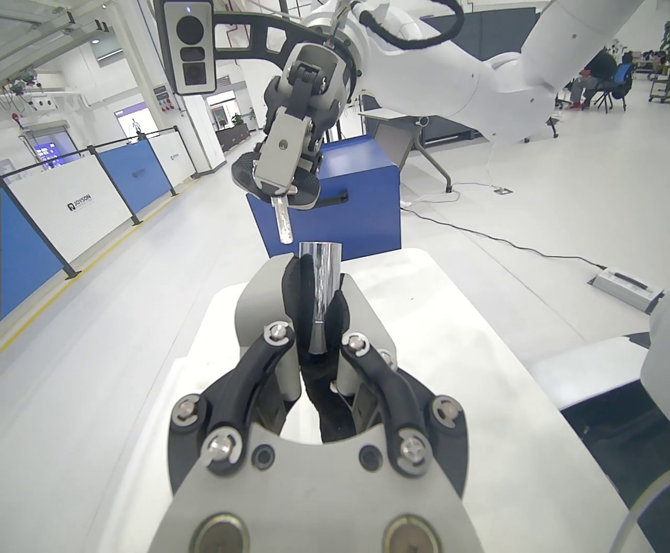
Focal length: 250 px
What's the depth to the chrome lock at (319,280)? The depth is 11.0 cm.
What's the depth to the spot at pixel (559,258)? The depth is 138.4 cm.
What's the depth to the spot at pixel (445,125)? The depth is 364.9 cm.
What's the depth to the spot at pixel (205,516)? The depth is 4.9 cm.
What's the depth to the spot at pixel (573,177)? The depth is 216.1 cm.
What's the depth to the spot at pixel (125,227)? The depth is 373.8 cm.
